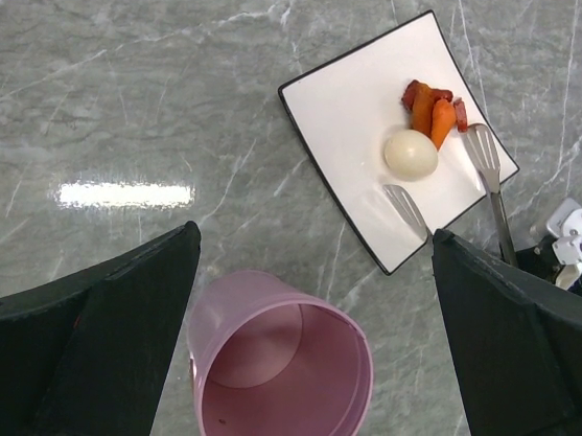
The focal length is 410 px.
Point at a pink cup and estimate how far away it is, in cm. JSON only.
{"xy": [282, 362], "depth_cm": 38.0}
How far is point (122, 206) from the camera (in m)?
0.352
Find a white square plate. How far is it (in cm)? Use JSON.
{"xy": [345, 107], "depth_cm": 42.2}
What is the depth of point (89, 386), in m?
0.083
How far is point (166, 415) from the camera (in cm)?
35.0
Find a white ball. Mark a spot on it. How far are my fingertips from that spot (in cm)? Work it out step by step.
Where the fingertips would meet: at (314, 236), depth ~ 14.9 cm
White ball: at (410, 153), depth ~ 41.3 cm
Ahead = object depth - fingertip depth = 41.3 - 14.9 = 26.4 cm
Right of the fingertips ~ 8.6 cm
Down from the fingertips ~ -5.2 cm
Straight-line distance = sqrt(ahead**2 + right**2 + down**2) = sqrt(26.4**2 + 8.6**2 + (-5.2)**2) = 28.2 cm
